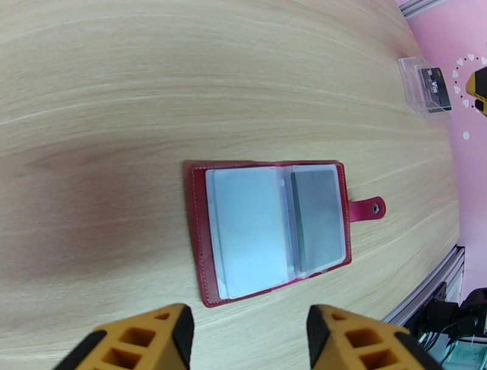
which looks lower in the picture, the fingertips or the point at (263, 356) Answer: the point at (263, 356)
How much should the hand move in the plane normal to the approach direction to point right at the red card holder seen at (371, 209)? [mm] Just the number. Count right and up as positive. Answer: 118, -35
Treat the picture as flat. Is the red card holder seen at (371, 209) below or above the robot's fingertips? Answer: above
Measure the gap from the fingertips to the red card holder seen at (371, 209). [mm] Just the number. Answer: 181
